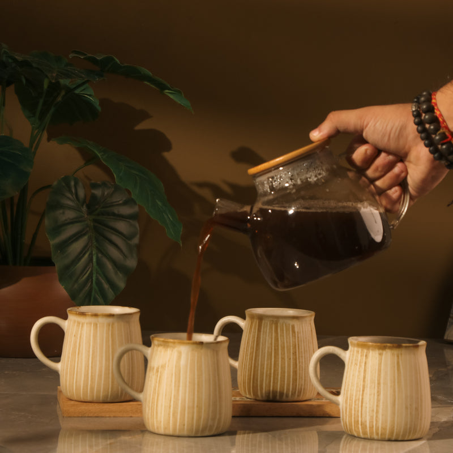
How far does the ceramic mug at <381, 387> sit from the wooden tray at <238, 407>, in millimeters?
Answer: about 174 millimeters
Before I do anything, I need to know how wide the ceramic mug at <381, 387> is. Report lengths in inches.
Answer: about 4.3 inches
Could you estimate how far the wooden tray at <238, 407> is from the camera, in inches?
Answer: about 39.7 inches
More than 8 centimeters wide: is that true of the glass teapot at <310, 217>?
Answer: yep
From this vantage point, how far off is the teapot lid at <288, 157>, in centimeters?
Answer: about 96.7 centimeters
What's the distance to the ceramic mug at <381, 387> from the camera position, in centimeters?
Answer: about 89.8 centimeters
